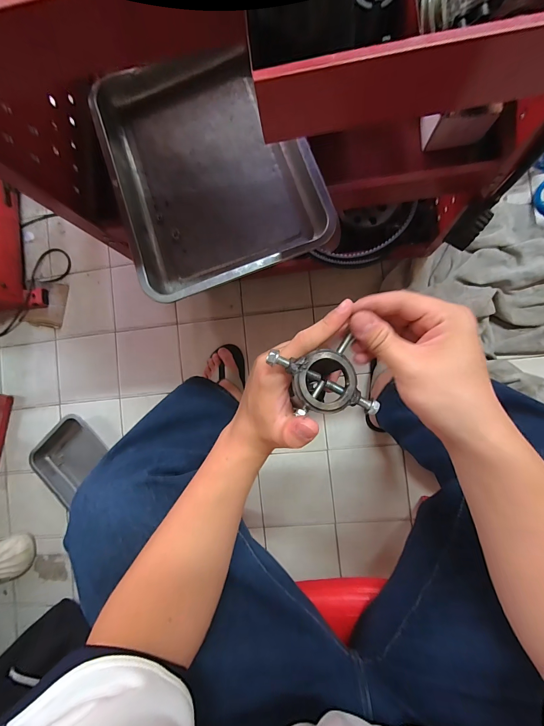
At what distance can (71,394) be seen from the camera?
95.3 cm

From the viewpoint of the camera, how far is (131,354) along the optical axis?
93.7cm

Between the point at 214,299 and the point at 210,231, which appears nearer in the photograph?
the point at 210,231

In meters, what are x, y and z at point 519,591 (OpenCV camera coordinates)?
(0.206, 0.190, 0.262)

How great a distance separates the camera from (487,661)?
0.310 meters

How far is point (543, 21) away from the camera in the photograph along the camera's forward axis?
17.2cm

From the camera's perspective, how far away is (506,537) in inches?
10.05

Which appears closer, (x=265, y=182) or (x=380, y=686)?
(x=380, y=686)

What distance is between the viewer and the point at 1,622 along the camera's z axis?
3.009ft

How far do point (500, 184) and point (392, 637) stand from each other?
25.33 inches

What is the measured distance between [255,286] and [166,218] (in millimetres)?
410

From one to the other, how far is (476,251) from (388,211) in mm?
253

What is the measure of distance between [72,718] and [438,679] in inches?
13.81

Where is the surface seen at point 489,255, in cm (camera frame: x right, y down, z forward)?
(52.9, -26.1, 76.5)

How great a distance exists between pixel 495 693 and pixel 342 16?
1.857ft

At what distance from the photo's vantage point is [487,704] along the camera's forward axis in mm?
302

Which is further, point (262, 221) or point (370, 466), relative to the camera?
point (370, 466)

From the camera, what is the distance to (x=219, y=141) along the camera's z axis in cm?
50.1

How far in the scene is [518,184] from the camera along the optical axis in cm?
80.0

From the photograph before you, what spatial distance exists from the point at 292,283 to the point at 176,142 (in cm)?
45.1

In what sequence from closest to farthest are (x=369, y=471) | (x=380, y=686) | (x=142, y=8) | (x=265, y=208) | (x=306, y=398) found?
1. (x=306, y=398)
2. (x=380, y=686)
3. (x=265, y=208)
4. (x=142, y=8)
5. (x=369, y=471)

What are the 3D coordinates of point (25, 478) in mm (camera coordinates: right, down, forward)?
(-715, 335, 912)

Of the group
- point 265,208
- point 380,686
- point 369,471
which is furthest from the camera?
point 369,471
